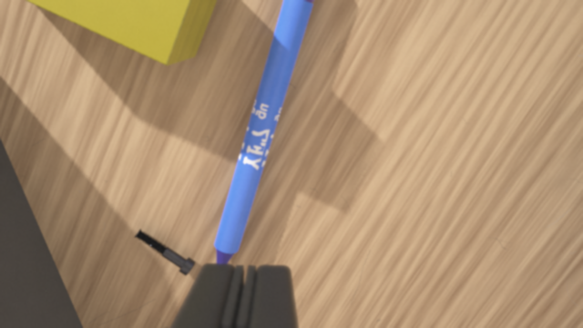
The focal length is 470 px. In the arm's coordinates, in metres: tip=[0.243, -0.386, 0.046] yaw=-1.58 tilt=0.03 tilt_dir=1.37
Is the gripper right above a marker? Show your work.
Marker: pixel (261, 125)
Spot straight below the gripper: (276, 164)
Offset right in the picture ~ -0.005 m
Offset up in the picture ~ 0.020 m
Picture right, in the arm's axes = (cos(yaw), sin(yaw)) = (cos(-1.58), sin(-1.58)) = (-0.009, -1.000)
Picture up, in the arm's axes = (-sin(yaw), cos(yaw)) = (1.000, -0.009)
Move = offset right * picture right + offset up * picture up = -0.005 * (-0.009, -1.000) + 0.020 * (1.000, -0.009) = (0.020, 0.005) m
Goal = tip + move = (0.243, -0.386) + (0.020, 0.005) = (0.263, -0.381) m
Distance to move = sqrt(0.020**2 + 0.005**2) = 0.021 m
Lined up (within 0.02 m)? 0.021 >= 0.02, so no
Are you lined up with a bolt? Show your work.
Bolt: pixel (168, 253)
Spot straight below the gripper: (276, 164)
Offset right in the picture ~ -0.048 m
Offset up in the picture ~ -0.041 m
Picture right, in the arm's axes = (cos(yaw), sin(yaw)) = (cos(-1.58), sin(-1.58)) = (-0.009, -1.000)
Picture up, in the arm's axes = (-sin(yaw), cos(yaw)) = (1.000, -0.009)
Move = offset right * picture right + offset up * picture up = -0.048 * (-0.009, -1.000) + (-0.041) * (1.000, -0.009) = (-0.041, 0.048) m
Goal = tip + move = (0.243, -0.386) + (-0.041, 0.048) = (0.202, -0.338) m
Distance to move = sqrt((-0.041)**2 + 0.048**2) = 0.063 m
Lined up (within 0.02 m)? 0.063 >= 0.02, so no
